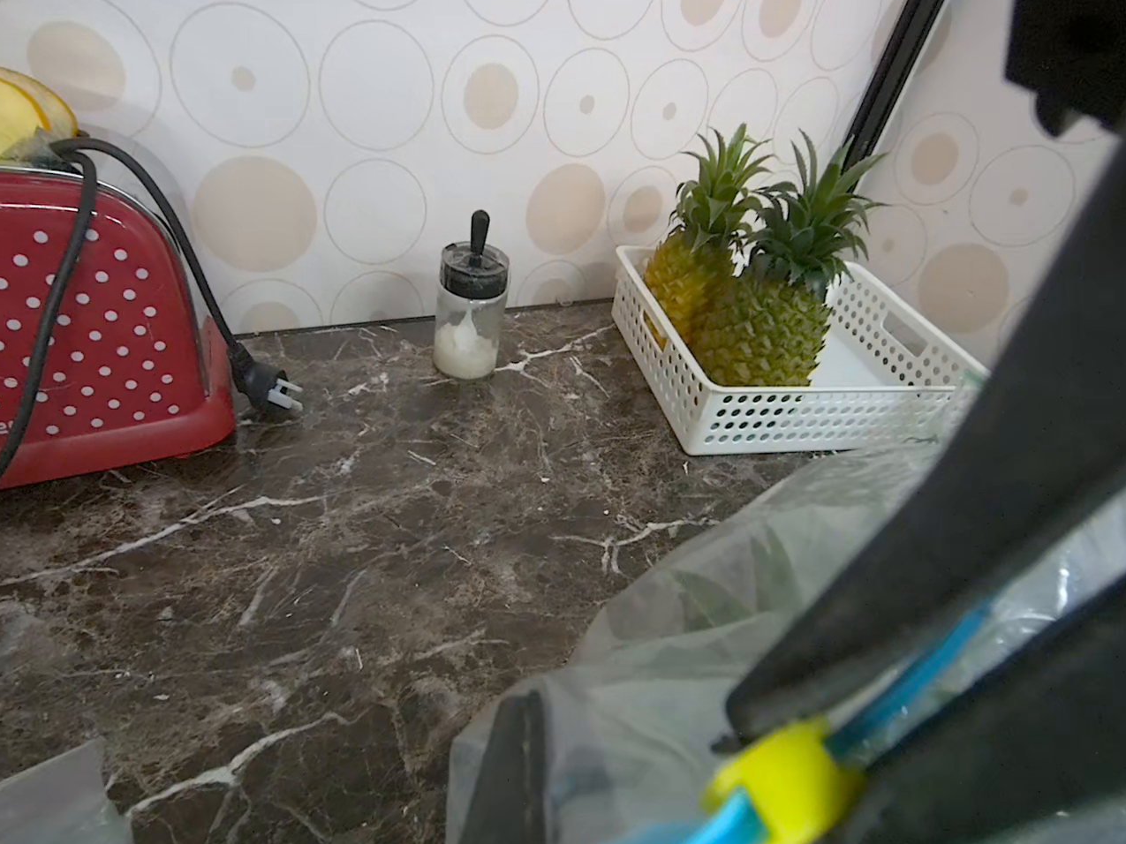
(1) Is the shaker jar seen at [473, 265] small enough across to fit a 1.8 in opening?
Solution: no
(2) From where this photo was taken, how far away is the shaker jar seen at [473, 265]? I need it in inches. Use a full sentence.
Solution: Along the camera's viewing axis, the shaker jar seen at [473, 265] is 20.6 in out.
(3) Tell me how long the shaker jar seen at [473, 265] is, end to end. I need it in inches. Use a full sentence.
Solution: Along its longest axis, the shaker jar seen at [473, 265] measures 6.0 in.
